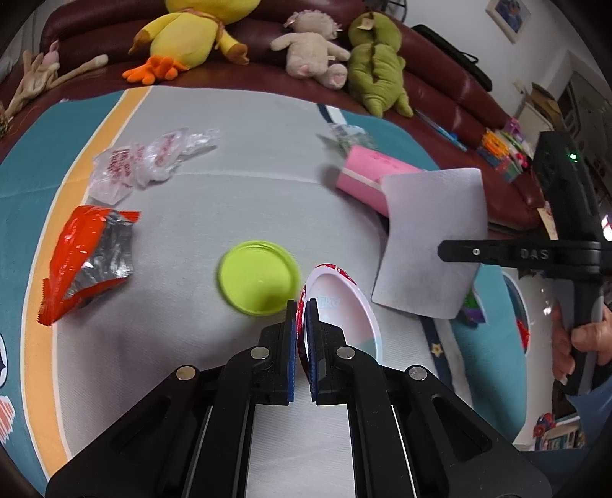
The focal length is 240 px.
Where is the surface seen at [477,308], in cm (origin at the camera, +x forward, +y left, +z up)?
(19.1, -18.8, -6.3)

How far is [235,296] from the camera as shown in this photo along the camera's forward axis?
154 mm

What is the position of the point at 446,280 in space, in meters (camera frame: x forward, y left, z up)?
(0.179, -0.130, -0.028)

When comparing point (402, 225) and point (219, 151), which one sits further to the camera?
point (219, 151)

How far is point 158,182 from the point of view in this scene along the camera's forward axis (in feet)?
0.608

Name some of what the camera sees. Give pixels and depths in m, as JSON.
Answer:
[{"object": "cloth-covered table", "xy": [249, 199], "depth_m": 0.208}, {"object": "lime-green lid", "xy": [258, 277], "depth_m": 0.167}, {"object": "red-edged white plastic lid", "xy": [340, 307], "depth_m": 0.138}]

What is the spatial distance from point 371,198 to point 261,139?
15.3 cm

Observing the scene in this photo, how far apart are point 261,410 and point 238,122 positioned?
1.043 feet

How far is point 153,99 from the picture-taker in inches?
10.29

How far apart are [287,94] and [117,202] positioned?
512 millimetres

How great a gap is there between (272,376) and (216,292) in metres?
0.099

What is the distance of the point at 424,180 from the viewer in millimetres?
179

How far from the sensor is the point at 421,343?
0.184 metres

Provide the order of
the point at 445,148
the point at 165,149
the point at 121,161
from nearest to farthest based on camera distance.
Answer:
the point at 121,161 < the point at 165,149 < the point at 445,148

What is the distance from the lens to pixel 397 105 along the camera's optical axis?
71.7cm

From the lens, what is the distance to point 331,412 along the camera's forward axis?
0.132m

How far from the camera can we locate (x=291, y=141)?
11.17 inches

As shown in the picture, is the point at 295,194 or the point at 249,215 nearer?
the point at 249,215
